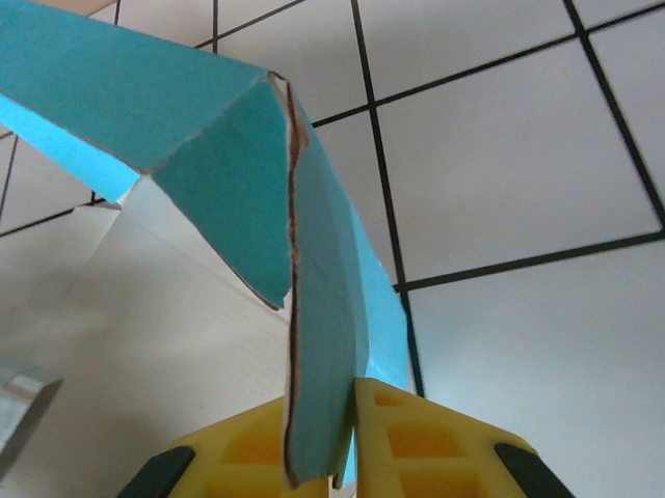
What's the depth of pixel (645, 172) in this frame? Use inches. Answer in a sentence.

The estimated depth of pixel (645, 172) from the camera is 6.2 inches.

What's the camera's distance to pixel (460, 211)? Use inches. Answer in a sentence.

The camera depth at pixel (460, 211) is 7.1 inches.

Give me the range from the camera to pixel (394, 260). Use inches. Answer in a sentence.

The distance from the camera to pixel (394, 260) comes out to 7.2 inches.

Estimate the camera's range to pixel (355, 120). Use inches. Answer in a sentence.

In camera coordinates, pixel (355, 120) has a depth of 8.5 inches.

